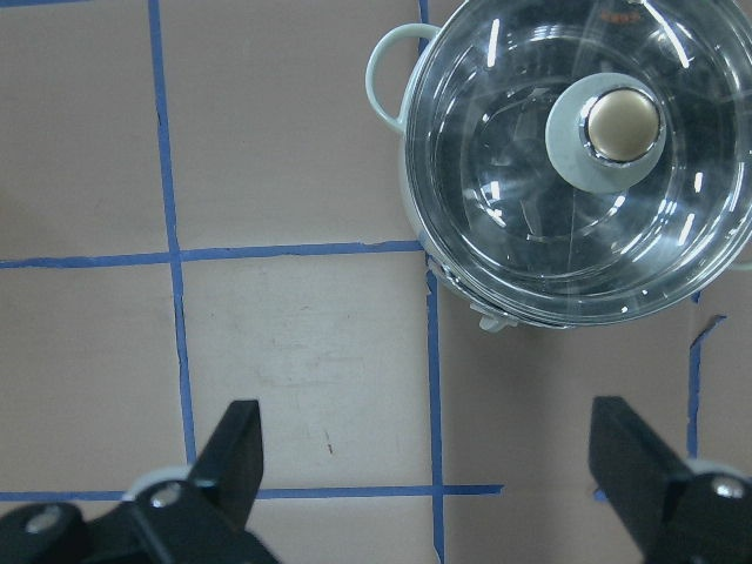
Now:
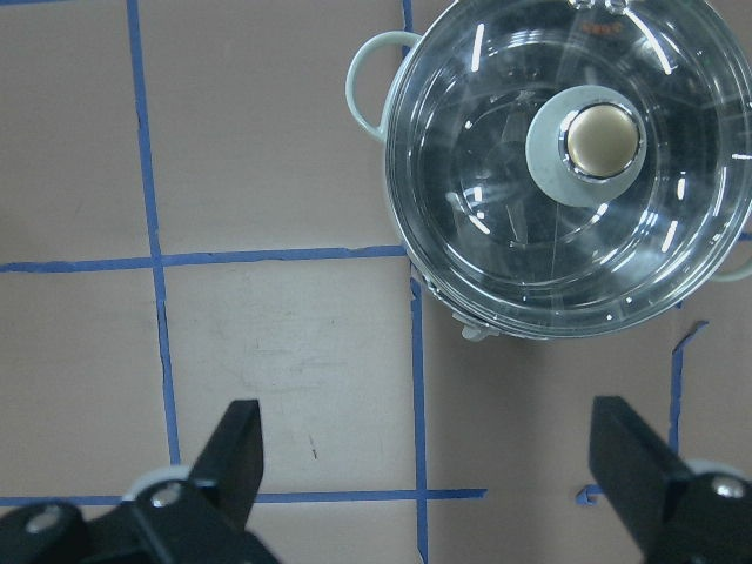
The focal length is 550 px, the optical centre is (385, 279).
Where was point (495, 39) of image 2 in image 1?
[514, 32]
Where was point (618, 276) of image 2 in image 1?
[638, 266]
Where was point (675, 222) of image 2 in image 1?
[694, 210]
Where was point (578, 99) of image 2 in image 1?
[598, 85]
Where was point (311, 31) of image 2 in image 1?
[329, 28]
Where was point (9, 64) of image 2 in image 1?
[32, 62]
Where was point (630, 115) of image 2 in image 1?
[650, 100]
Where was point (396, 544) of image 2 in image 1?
[412, 541]
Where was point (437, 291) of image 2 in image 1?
[456, 281]
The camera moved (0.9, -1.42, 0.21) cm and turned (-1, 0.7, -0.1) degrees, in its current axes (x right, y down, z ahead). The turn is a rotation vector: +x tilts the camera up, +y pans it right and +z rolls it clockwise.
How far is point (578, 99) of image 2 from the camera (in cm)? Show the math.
Match in image 1: (598, 85)
Lens distortion: small
Without the rotation = (598, 85) rotated by (1, -0.7, 0.1) degrees = (592, 75)
Disparity in y = 75 - 99 = -24 px
Pixels from centre = 75 - 279 = -204 px
Depth = (focal length * move down - pixels from centre * move ahead) / disparity = (550 * (-1.42) - (-204) * 0.21) / (-24) = (-781 - (-42.84)) / (-24) = -738.16 / (-24) = 30.8 cm
